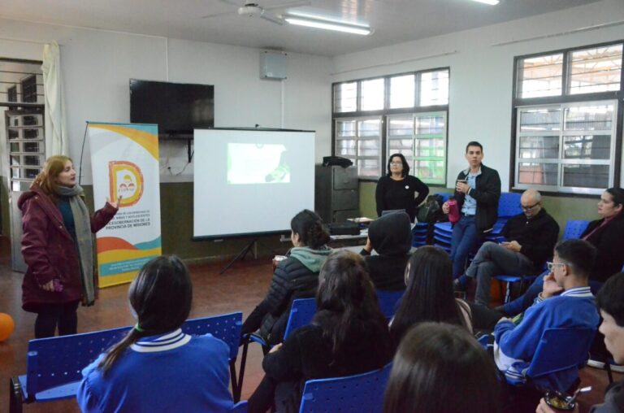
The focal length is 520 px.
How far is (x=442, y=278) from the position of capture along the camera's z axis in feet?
6.50

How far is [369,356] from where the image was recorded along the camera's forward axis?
5.78 feet

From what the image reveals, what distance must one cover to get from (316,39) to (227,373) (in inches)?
233

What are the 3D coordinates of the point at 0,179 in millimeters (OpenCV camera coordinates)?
(-4875, -426, 8125)

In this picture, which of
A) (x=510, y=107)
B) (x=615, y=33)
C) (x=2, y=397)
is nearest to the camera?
(x=2, y=397)

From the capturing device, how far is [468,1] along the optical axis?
16.4 ft

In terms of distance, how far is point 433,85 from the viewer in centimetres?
691

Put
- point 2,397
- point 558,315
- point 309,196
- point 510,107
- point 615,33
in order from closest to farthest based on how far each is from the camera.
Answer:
point 558,315 < point 2,397 < point 615,33 < point 510,107 < point 309,196

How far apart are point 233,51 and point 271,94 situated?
83 centimetres

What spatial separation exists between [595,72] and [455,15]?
1.54m

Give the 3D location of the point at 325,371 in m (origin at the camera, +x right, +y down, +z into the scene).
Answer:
(0.05, 0.56, 1.75)

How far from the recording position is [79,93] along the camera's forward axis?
243 inches

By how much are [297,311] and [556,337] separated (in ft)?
3.77

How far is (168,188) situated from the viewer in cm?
671

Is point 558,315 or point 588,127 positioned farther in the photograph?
point 588,127

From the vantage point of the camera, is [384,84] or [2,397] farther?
[384,84]

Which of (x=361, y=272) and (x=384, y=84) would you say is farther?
(x=384, y=84)

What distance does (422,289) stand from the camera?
6.50ft

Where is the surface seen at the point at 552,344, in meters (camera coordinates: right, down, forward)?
(1.04, 0.60, 2.24)

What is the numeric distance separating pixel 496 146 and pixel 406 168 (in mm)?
1138

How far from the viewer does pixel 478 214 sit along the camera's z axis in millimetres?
5195

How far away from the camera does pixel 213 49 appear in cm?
710

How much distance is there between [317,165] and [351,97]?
1187mm
